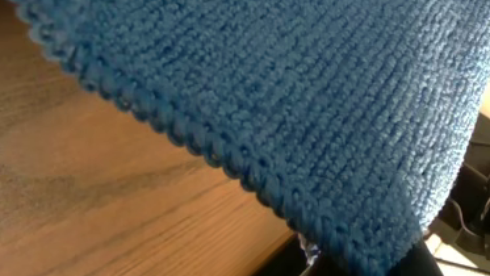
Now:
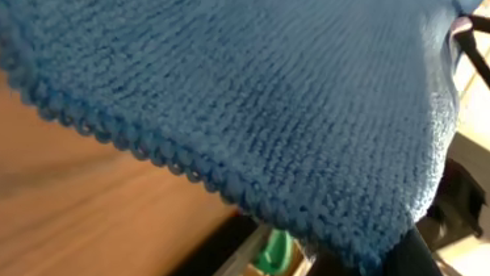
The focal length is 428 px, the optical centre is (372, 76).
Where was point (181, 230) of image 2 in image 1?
[261, 238]
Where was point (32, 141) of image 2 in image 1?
[123, 148]
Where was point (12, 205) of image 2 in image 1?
[102, 214]
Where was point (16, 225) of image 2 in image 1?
[105, 234]
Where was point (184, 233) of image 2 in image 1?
[263, 241]
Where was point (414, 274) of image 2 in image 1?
on the gripper
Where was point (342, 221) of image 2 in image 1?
on the gripper
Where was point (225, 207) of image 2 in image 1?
hidden
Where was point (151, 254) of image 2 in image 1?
[231, 261]
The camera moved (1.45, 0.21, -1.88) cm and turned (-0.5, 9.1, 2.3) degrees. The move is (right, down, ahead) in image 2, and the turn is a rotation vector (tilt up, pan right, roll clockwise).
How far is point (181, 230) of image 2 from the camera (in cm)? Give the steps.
Match in image 1: (261, 238)
Lens distortion: small
Without the rotation = (261, 238) rotated by (0.5, -9.1, -2.3) degrees = (192, 248)
Disparity in y = 248 − 230 = 18 px
Pixels from centre = 248 − 76 = 172 px
Depth = (focal length × move down − pixels from centre × move ahead) / disparity = (428 × 0.21 − 172 × (-1.88)) / 18 = (89.88 − (-323.36)) / 18 = 413.24 / 18 = 23.0 cm
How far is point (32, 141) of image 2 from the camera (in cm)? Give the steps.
Match in image 1: (123, 148)
Lens distortion: too large to triangulate
Depth by eye ≈ 10.8 cm
